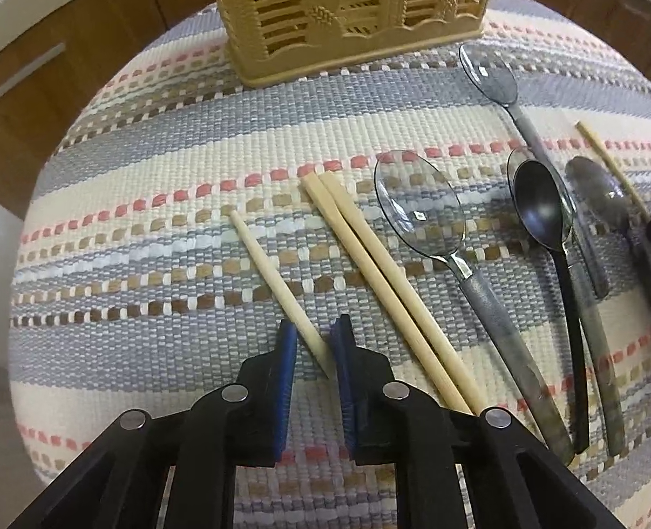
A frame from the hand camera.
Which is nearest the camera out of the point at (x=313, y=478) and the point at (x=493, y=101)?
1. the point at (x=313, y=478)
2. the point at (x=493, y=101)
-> 1
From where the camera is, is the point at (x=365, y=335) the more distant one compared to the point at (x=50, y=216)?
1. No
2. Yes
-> 1
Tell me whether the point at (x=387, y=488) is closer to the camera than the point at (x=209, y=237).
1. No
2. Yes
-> 2
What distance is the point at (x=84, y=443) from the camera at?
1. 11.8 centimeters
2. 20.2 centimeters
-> 1
